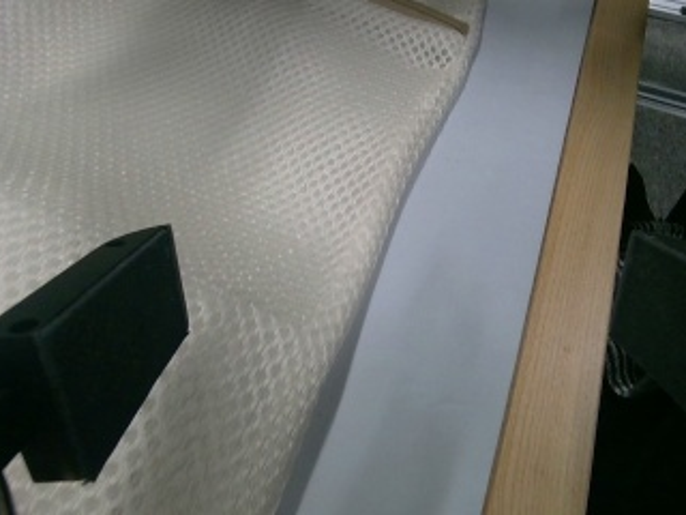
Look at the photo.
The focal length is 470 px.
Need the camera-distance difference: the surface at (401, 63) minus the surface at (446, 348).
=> about 52 mm
